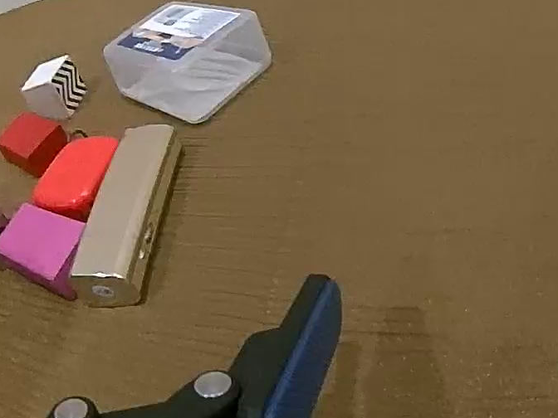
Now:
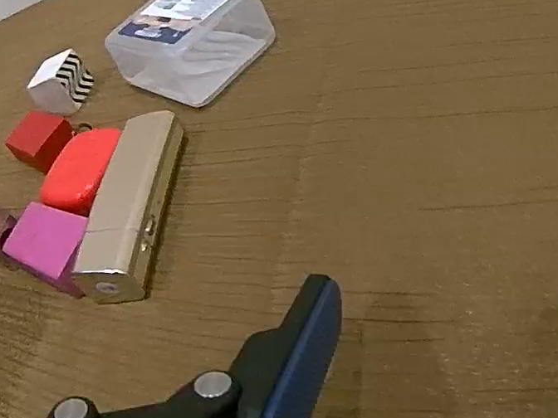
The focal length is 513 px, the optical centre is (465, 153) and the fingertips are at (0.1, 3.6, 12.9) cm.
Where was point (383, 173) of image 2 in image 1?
[374, 197]
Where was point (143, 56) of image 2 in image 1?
[141, 69]
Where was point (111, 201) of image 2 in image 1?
[110, 208]
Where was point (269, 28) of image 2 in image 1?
[266, 52]
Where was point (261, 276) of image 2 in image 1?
[256, 288]
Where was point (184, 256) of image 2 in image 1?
[180, 265]
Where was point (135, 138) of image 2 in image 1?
[134, 148]
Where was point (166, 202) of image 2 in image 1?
[163, 212]
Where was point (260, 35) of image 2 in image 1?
[257, 58]
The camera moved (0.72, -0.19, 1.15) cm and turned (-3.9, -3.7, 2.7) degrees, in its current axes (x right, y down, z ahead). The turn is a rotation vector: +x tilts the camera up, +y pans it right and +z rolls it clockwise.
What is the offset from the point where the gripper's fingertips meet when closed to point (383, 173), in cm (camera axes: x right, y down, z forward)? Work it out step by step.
Match in image 1: (374, 197)
Lens distortion: small
Without the rotation = (374, 197) rotated by (3.9, 3.7, -2.7) degrees = (409, 165)
Shift in x = 409 - 383 = 26 px
Pixels from centre = 409 - 465 = -56 px
Depth = (focal length × move right - pixels from centre × move ahead) / shift = (513 × 0.72 - (-56) × 1.15) / 26 = (369.36 - (-64.4)) / 26 = 433.76 / 26 = 16.7 cm
Right of the camera = (x - centre x) × depth / focal length = (383 - 465) × 16.7 / 513 = -2.7 cm
Down from the camera = (y - centre y) × depth / focal length = (173 - 153) × 16.7 / 513 = 0.7 cm
From the fingertips = (right, down, depth) - fingertips = (-2.7, 0.7, 16.7) - (0.1, 3.6, 12.9) = (-2.8, -2.9, 3.8) cm
Is that point where the fingertips would close? no
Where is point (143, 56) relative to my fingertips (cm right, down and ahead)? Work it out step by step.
Match in image 1: (141, 69)
Lens distortion: large, but it mostly cancels out here
Without the rotation = (141, 69) rotated by (3.9, 3.7, -2.7) degrees = (178, 51)
Shift in x = 178 - 143 = 35 px
Pixels from centre = 178 - 465 = -287 px
Depth = (focal length × move right - pixels from centre × move ahead) / shift = (513 × 0.72 - (-287) × 1.15) / 35 = (369.36 - (-330.05)) / 35 = 699.41 / 35 = 20.0 cm
Right of the camera ≈ -14.9 cm
Down from the camera ≈ -4.5 cm
From the fingertips = (right, down, depth) - fingertips = (-14.9, -4.5, 20.0) - (0.1, 3.6, 12.9) = (-15.0, -8.1, 7.1) cm
Is that point where the fingertips would close? no
